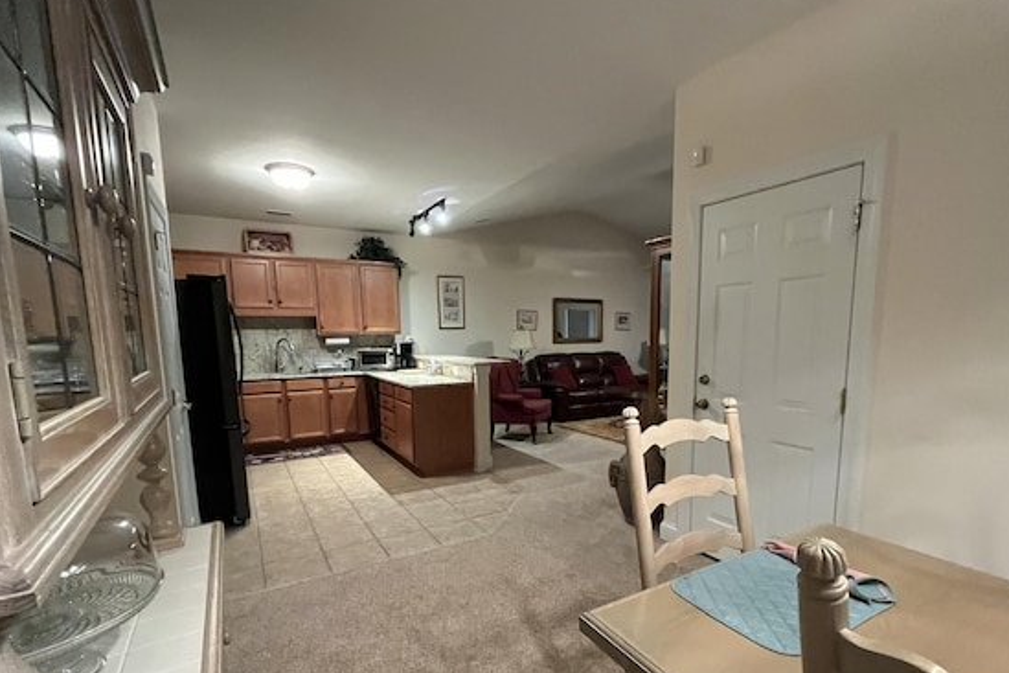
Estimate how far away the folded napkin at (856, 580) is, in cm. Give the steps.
Edges: (764, 547), (895, 600)
True size ≈ 31.1 cm
Size in pixels = √((895 − 764)² + (600 − 547)²) = 141 px
Focal length ≈ 490 px
Distance from the camera = focal length × true size / size in pixels = 490 × 31.1 / 141 = 108.1 cm
